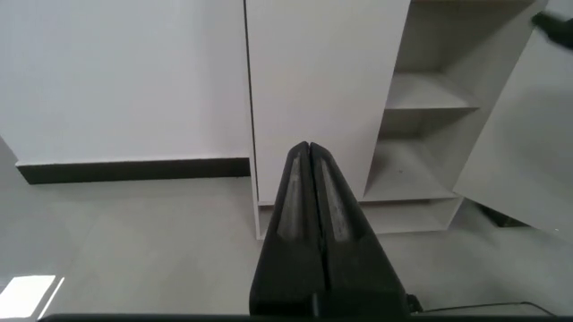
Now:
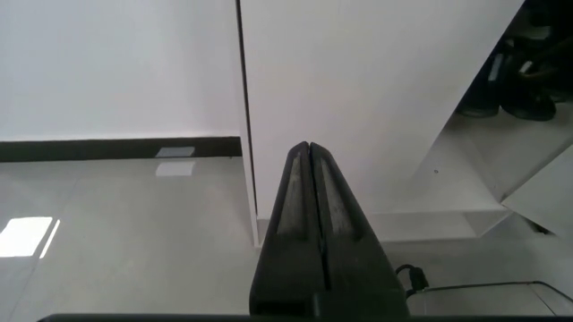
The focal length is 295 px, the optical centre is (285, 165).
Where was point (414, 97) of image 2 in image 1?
[358, 95]
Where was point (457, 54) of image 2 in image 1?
[380, 62]
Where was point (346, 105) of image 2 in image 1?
[310, 103]
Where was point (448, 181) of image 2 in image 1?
[409, 177]
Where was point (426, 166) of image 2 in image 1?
[391, 168]
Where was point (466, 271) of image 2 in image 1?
[437, 257]
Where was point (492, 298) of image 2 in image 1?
[461, 277]
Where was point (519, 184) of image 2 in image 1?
[464, 172]
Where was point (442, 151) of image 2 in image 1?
[404, 156]
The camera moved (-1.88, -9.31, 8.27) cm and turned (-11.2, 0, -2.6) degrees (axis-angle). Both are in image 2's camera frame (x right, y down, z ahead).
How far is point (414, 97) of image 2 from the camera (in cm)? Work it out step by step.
In image 1: (358, 95)
Lens distortion: small
With the camera's turn undone = (358, 95) rotated by (11.2, 0, 2.6) degrees = (368, 34)
Disparity in y = 34 − 97 = -63 px
Pixels from centre = 34 − 165 = -131 px
Depth = (focal length × move down − pixels from centre × move ahead) / disparity = (295 × (-9.31) − (-131) × 8.27) / (-63) = (-2746.45 − (-1083.37)) / (-63) = -1663.08 / (-63) = 26.4 cm
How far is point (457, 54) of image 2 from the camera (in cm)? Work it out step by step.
In image 1: (380, 62)
Lens distortion: small
With the camera's turn undone = (380, 62) rotated by (11.2, 0, 2.6) degrees = (395, -3)
Disparity in x = 395 − 457 = -62 px
Pixels from centre = 395 − 285 = 110 px
Depth = (focal length × move right − pixels from centre × move ahead) / disparity = (295 × (-1.88) − 110 × 8.27) / (-62) = (-554.6 − 909.7) / (-62) = -1464.3 / (-62) = 23.6 cm
